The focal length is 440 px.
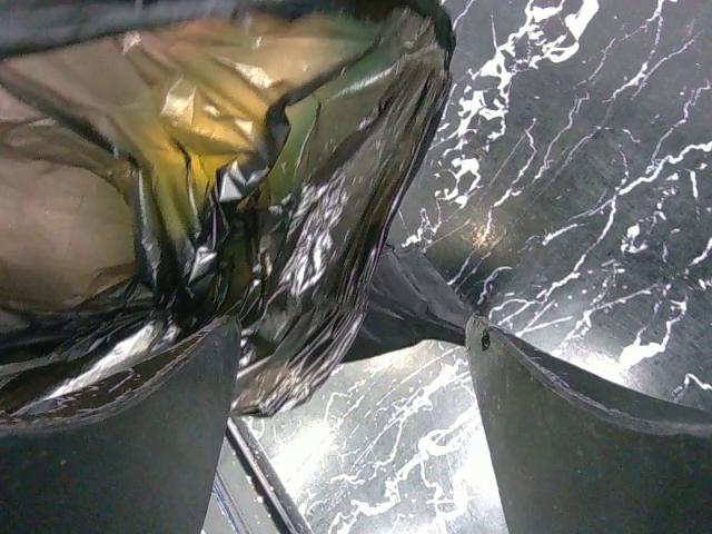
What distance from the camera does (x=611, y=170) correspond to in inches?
12.26

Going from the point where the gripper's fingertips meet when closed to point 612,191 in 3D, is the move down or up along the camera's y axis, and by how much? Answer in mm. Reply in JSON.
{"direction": "up", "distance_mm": 77}

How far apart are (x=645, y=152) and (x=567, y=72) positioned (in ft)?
0.281

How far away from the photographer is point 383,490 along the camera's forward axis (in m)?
0.412

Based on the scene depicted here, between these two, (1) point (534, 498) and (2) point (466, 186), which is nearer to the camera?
(1) point (534, 498)

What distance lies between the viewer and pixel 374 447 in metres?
0.419

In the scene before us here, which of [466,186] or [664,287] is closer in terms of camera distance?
[664,287]

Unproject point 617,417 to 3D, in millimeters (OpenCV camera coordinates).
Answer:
(39, 22, 65)

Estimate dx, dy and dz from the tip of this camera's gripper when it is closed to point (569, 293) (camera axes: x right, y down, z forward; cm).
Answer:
(15.8, -0.3, 17.5)

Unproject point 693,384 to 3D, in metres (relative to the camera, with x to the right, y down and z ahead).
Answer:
(0.216, 0.073, 0.280)

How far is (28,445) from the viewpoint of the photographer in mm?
53

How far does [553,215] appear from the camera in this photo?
13.10 inches

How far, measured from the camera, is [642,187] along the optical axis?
0.983 ft

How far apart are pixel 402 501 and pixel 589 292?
24.9cm

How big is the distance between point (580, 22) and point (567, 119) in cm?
7.3

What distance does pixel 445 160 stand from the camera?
386 millimetres

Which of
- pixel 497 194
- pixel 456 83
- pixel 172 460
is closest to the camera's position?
pixel 172 460

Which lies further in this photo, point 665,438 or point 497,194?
point 497,194

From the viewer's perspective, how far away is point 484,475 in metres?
0.356

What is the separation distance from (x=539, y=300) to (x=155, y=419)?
0.309 m

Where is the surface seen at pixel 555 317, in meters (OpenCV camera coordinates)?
(0.148, 0.035, 0.330)

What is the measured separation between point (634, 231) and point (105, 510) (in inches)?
13.21

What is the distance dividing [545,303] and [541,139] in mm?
128

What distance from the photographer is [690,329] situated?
0.282 metres

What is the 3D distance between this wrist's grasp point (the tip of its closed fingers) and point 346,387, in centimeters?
30.7

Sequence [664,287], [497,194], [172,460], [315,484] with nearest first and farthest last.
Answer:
[172,460], [664,287], [497,194], [315,484]

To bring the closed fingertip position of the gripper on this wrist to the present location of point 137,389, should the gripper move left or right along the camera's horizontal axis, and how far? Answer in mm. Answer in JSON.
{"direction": "left", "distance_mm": 42}
